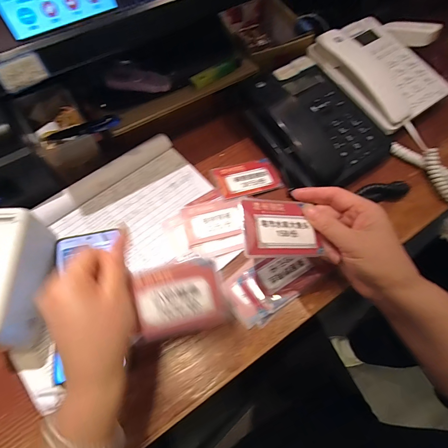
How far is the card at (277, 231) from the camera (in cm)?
28.0
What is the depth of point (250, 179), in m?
0.41
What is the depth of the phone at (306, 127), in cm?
41.3
